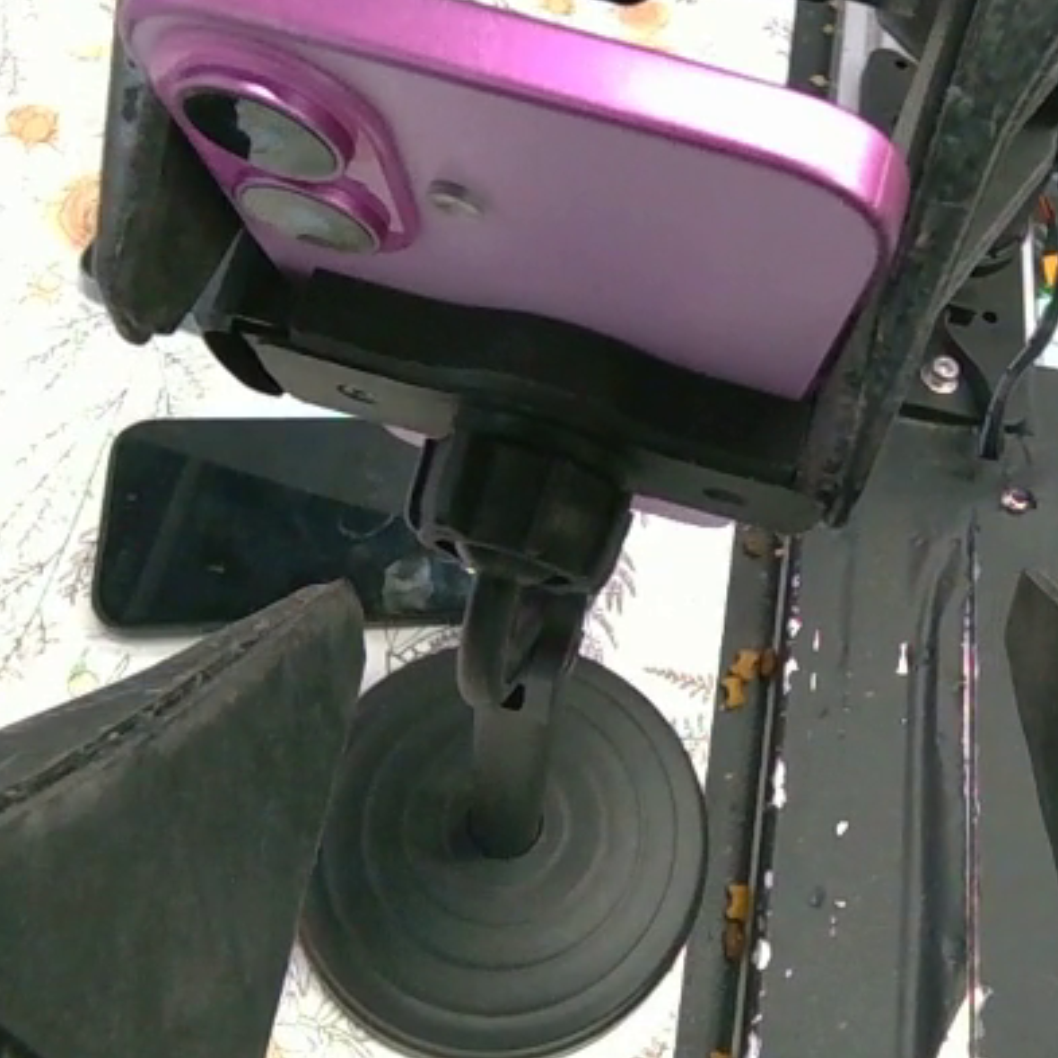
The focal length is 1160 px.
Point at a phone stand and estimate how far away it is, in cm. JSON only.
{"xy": [507, 873], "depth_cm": 30.9}
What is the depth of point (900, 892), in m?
0.33
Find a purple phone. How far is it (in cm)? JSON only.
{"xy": [469, 154], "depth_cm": 10.3}
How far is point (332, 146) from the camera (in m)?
0.10
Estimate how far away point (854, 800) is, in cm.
34.4
